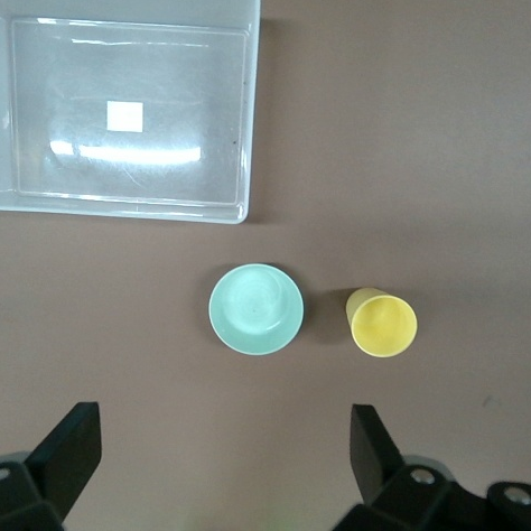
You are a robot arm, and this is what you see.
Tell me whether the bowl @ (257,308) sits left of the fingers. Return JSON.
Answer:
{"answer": false}
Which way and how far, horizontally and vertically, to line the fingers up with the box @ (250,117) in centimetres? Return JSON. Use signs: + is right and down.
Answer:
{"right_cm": 1, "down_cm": -19}
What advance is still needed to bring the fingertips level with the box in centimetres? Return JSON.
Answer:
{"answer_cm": 31}
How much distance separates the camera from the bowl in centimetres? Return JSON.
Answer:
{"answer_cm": 59}
